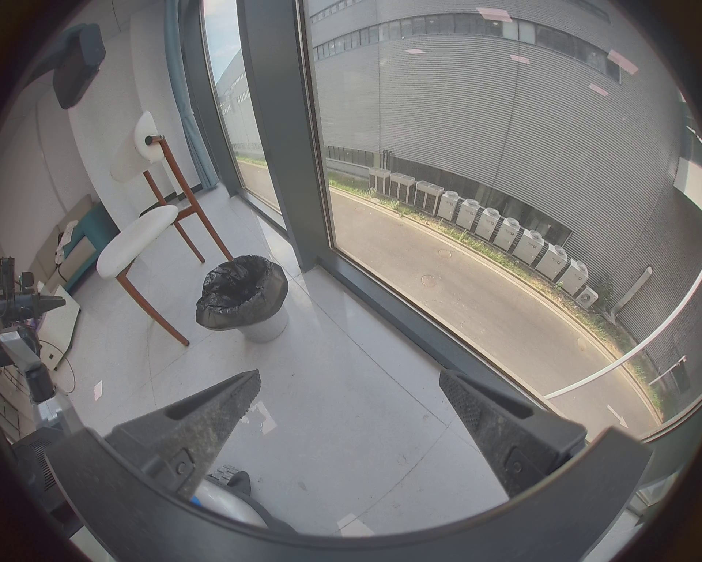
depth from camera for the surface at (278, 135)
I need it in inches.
17.3 inches.
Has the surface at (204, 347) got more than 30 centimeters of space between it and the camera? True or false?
True.
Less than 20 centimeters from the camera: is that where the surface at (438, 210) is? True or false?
False.
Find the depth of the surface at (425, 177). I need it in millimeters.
369 millimeters.
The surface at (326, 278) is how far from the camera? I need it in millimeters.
806 millimeters.
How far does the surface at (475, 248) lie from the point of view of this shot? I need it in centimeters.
37.2 centimeters.
